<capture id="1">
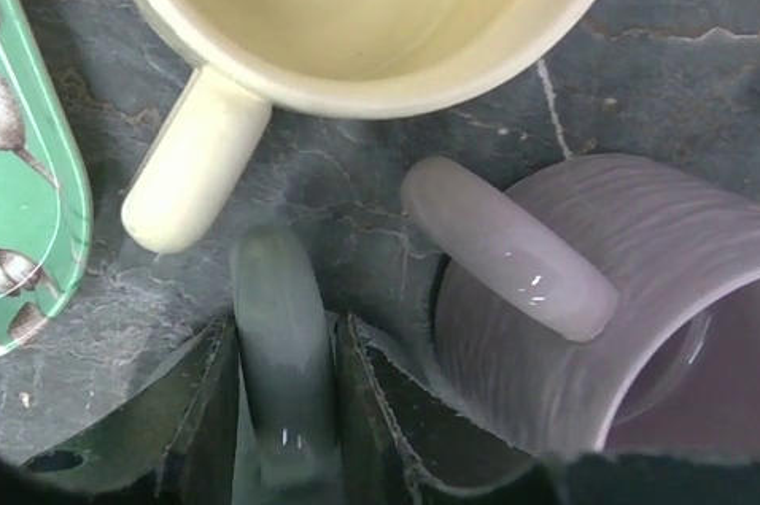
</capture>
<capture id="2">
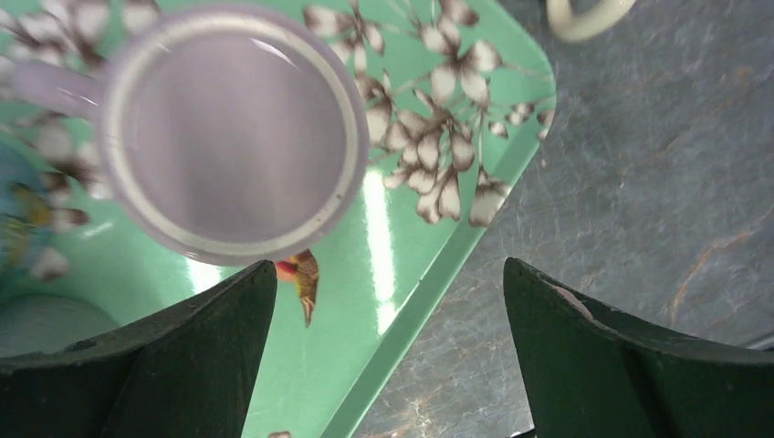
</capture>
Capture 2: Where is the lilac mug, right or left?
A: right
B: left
B

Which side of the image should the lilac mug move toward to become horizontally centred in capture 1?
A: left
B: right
A

